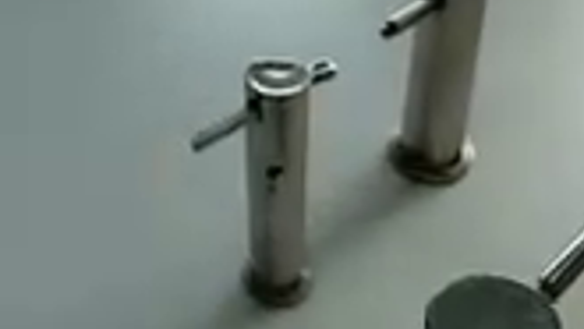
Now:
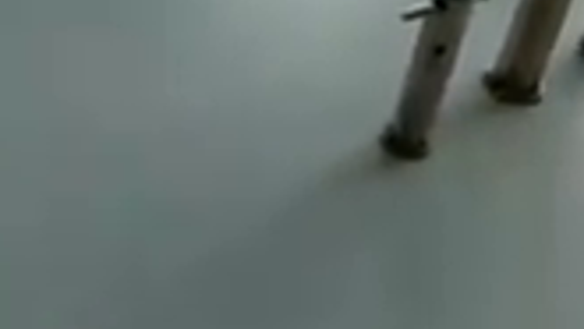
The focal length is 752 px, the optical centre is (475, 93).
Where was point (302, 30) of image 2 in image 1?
[149, 129]
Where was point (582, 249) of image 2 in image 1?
out of view
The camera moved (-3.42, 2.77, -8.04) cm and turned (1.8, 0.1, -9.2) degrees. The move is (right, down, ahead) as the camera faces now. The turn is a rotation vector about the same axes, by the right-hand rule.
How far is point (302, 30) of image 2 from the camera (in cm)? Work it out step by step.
Same point in image 1: (149, 129)
Lens distortion: too large to triangulate
Estimated depth ≈ 30.4 cm
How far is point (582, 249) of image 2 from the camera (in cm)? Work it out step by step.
Same point in image 1: out of view, so can't triangulate
Estimated depth ≈ 24.5 cm
